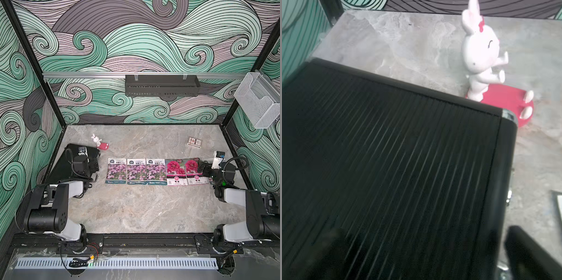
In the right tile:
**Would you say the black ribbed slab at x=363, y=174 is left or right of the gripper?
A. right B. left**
B. left

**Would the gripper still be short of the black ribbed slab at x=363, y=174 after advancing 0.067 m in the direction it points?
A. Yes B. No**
B. No

